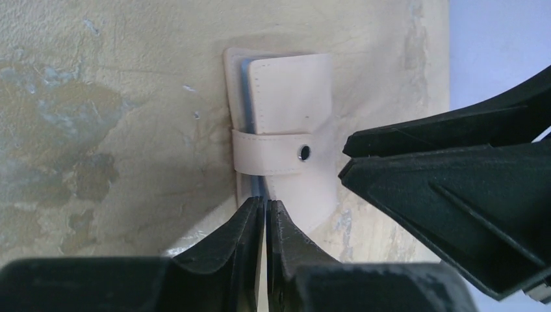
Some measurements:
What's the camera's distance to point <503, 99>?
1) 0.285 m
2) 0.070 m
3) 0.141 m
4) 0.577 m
3) 0.141 m
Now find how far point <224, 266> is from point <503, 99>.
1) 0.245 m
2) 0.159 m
2) 0.159 m
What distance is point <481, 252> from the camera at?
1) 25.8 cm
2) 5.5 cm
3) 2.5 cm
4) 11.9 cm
4) 11.9 cm
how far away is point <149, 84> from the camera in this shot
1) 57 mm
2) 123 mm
2) 123 mm
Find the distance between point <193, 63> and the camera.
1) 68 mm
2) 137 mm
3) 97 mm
2) 137 mm
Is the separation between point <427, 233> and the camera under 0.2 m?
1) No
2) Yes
2) Yes
